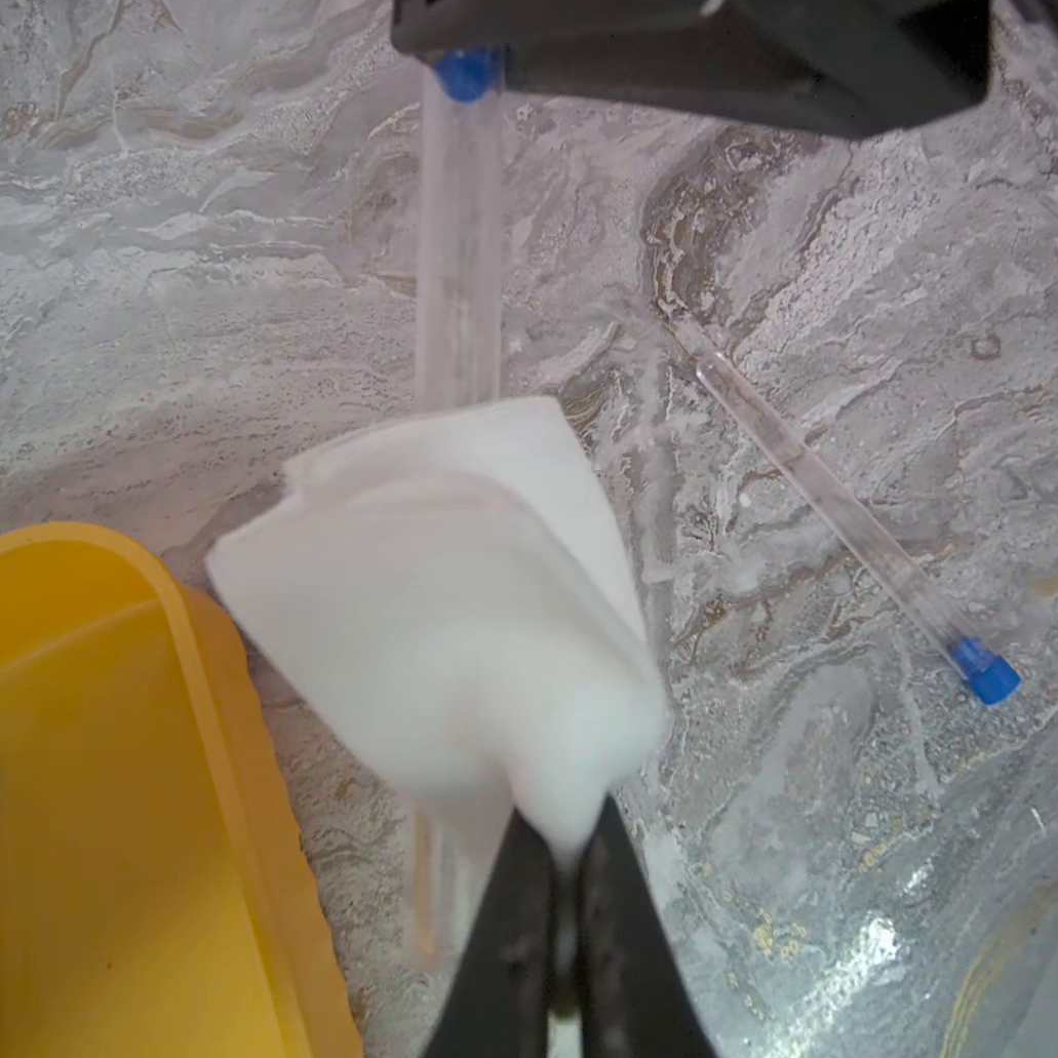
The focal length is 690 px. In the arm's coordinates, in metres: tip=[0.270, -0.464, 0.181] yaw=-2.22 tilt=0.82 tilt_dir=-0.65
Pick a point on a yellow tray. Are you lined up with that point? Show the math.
Yellow tray: pixel (37, 657)
Where the gripper would land if lowered straight down: (566, 751)
Gap right in the image ≈ -0.201 m
Gap up in the image ≈ 0.032 m
Image right, in the arm's axes = (cos(yaw), sin(yaw)) = (cos(-2.22), sin(-2.22)) = (-0.605, -0.797)
Image up, in the arm's axes = (-sin(yaw), cos(yaw)) = (0.797, -0.605)
Move = gap right × image right + gap up × image up = -0.201 × (-0.605, -0.797) + 0.032 × (0.797, -0.605) = (0.147, 0.141) m
Target = tip + move = (0.270, -0.464) + (0.147, 0.141) = (0.417, -0.323) m
Distance to move = √(0.147² + 0.141²) = 0.204 m
Lined up (within 0.02 m)? 0.204 ≥ 0.02, so no
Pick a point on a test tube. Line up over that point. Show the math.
Test tube: pixel (927, 605)
Where the gripper would land if lowered straight down: (566, 751)
Gap right in the image ≈ 0.138 m
Gap up in the image ≈ 0.047 m
Image right, in the arm's axes = (cos(yaw), sin(yaw)) = (cos(-2.22), sin(-2.22)) = (-0.605, -0.797)
Image up, in the arm's axes = (-sin(yaw), cos(yaw)) = (0.797, -0.605)
Move = gap right × image right + gap up × image up = 0.138 × (-0.605, -0.797) + 0.047 × (0.797, -0.605) = (-0.046, -0.138) m
Target = tip + move = (0.270, -0.464) + (-0.046, -0.138) = (0.224, -0.602) m
Distance to move = √((-0.046)² + (-0.138)²) = 0.145 m
Lined up before the move (within 0.02 m)? 0.145 ≥ 0.02, so no
